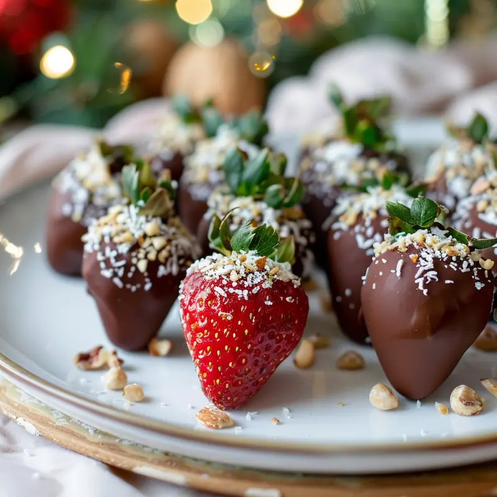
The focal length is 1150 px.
**Let me know the depth of the strawberry green calyx near (250, 240).**
It's about 298 mm away.

**Pick the farther one: the fresh red strawberry near (241, 313) or the spot at (23, 237).**
It's the spot at (23, 237).

**At what distance from the camera does the dark chocolate coating near (422, 320) appear?**
Approximately 289 mm.

